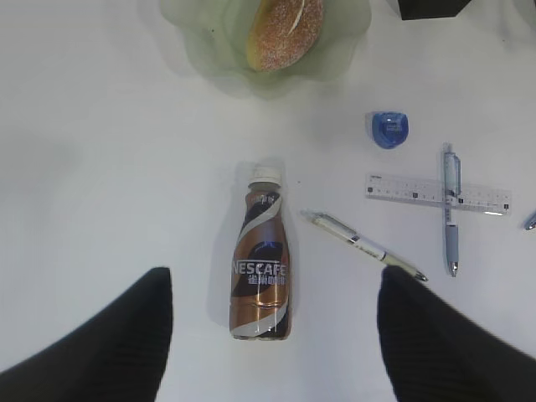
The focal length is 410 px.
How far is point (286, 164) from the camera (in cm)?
45.2
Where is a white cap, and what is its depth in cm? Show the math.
Pixel: (263, 173)
Endpoints: (252, 175), (281, 176)
Size in the image = √((281 − 252)² + (176 − 175)²) = 29 px
Physical size ≈ 2.9 cm
Depth = focal length × physical size ÷ size in the image = 410 × 2.9 ÷ 29 = 41.0 cm
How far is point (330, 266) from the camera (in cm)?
43.7
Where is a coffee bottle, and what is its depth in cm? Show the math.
Pixel: (260, 313)
Endpoints: (259, 338), (263, 167)
Size in the image = √((263 − 259)² + (338 − 167)²) = 171 px
Physical size ≈ 16.1 cm
Depth = focal length × physical size ÷ size in the image = 410 × 16.1 ÷ 171 = 38.6 cm
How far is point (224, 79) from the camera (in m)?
0.46
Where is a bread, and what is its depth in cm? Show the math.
Pixel: (286, 29)
Endpoints: (249, 35), (318, 35)
Size in the image = 318 − 249 = 69 px
Physical size ≈ 7.4 cm
Depth = focal length × physical size ÷ size in the image = 410 × 7.4 ÷ 69 = 44.0 cm
